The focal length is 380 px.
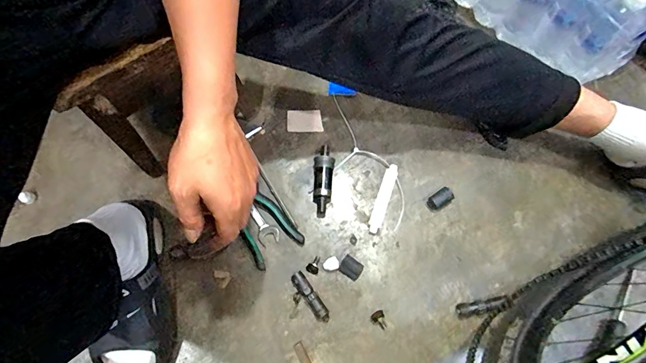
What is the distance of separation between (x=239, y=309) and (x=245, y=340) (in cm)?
4.7

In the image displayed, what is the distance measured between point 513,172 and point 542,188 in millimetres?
55

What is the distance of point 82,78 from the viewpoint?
16.80 inches

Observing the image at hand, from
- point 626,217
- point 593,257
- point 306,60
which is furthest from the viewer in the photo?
point 626,217

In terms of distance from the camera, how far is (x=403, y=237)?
636 millimetres

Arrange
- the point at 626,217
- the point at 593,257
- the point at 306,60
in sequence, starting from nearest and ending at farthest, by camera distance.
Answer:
the point at 306,60 → the point at 593,257 → the point at 626,217

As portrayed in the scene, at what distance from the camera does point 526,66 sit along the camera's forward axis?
1.774ft

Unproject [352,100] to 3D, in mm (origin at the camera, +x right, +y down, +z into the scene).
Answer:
(56, -154, 724)

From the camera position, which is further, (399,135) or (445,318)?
(399,135)

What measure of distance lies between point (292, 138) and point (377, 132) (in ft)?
0.505

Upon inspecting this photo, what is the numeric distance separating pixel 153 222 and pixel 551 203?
2.180 feet

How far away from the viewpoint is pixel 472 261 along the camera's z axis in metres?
0.621

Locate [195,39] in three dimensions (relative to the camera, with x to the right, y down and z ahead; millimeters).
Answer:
(-107, -119, 323)

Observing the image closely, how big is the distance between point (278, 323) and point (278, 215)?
0.167m

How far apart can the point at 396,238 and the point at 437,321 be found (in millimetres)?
140

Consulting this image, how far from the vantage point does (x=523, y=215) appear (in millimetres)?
650

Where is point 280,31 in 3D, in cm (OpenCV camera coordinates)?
(-5.2, -18.1, 46.2)

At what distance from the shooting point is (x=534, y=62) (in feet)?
1.795

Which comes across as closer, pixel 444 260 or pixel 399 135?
pixel 444 260

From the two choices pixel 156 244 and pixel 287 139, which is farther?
pixel 287 139

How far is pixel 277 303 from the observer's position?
60.4 cm

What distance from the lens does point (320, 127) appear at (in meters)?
0.699

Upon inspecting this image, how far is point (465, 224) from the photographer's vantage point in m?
0.645
